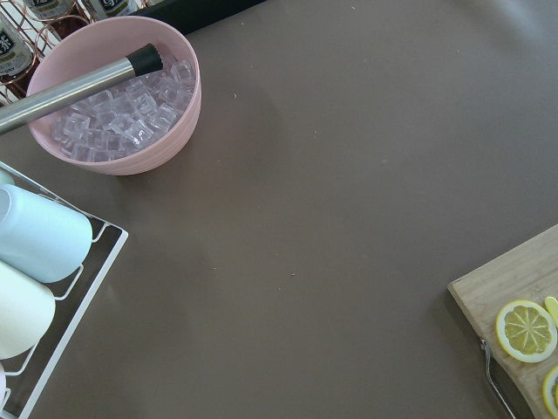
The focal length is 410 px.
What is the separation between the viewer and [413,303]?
43.5cm

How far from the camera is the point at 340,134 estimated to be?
0.513 metres

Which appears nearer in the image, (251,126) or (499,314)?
(499,314)

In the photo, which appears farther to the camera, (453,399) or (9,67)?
(9,67)

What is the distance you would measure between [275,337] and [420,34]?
0.443 m

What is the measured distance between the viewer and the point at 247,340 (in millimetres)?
437

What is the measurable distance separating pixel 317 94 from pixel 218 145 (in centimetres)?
14.7

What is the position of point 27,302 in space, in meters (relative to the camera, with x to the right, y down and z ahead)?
(-0.222, 0.080, 0.356)

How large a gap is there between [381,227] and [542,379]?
0.211 meters

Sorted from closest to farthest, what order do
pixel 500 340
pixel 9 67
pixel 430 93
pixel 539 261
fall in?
pixel 500 340 < pixel 539 261 < pixel 430 93 < pixel 9 67

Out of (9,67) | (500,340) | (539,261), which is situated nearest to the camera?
(500,340)

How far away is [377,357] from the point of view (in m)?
0.420

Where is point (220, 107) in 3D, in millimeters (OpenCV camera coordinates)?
(-79, -139, 542)

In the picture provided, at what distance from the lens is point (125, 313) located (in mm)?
458

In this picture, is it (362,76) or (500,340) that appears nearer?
(500,340)

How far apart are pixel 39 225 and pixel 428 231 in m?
0.392

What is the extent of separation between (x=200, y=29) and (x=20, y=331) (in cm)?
45.6

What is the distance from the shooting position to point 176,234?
48.6 cm

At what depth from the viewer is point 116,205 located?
1.659 feet

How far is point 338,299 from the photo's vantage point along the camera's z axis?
1.455ft

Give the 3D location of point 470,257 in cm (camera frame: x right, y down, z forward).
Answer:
(21.0, 5.0, 44.7)

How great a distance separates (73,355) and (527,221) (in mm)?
527

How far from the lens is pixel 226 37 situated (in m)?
0.583
